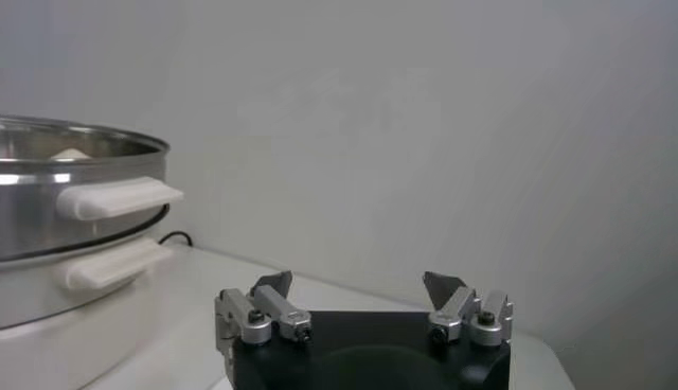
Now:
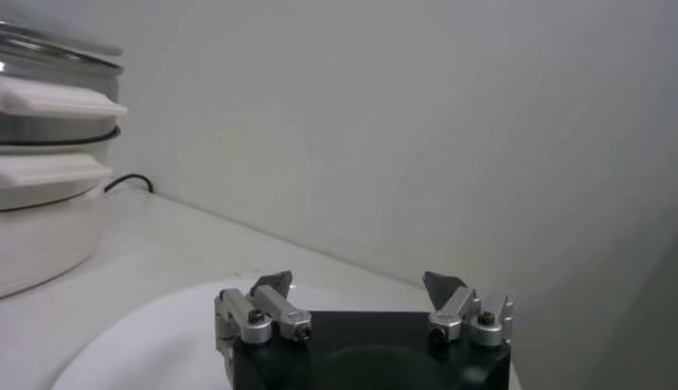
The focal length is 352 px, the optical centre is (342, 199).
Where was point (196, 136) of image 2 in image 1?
[230, 188]
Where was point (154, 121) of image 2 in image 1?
[188, 177]
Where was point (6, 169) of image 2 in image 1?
[87, 272]
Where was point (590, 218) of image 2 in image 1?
[641, 237]
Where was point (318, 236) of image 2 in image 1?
[360, 276]
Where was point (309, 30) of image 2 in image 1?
[334, 77]
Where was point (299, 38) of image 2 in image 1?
[324, 86]
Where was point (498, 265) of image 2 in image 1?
[548, 291]
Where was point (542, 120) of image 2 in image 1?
[579, 144]
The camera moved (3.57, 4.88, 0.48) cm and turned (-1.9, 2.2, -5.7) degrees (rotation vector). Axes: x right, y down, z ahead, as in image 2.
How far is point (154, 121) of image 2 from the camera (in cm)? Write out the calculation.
Same point in image 1: (188, 177)
Lens distortion: small
With the camera's turn undone = (188, 177) rotated by (1.9, -2.2, 5.7) degrees = (175, 149)
Shift in y = 149 - 121 = 28 px
Pixels from centre = 149 - 199 = -50 px
Depth = (focal length × move down - pixels from centre × move ahead) / shift = (352 × 4.88 - (-50) × 0.48) / 28 = (1717.76 - (-24)) / 28 = 1741.76 / 28 = 62.2 cm
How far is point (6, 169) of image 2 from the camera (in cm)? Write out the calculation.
Same point in image 1: (87, 272)
Lens distortion: small
With the camera's turn undone = (87, 272) rotated by (1.9, -2.2, 5.7) degrees = (62, 235)
Shift in y = 235 - 169 = 66 px
Pixels from centre = 235 - 199 = 36 px
Depth = (focal length × move down - pixels from centre × move ahead) / shift = (352 × 4.88 - 36 × 0.48) / 66 = (1717.76 - 17.28) / 66 = 1700.48 / 66 = 25.8 cm
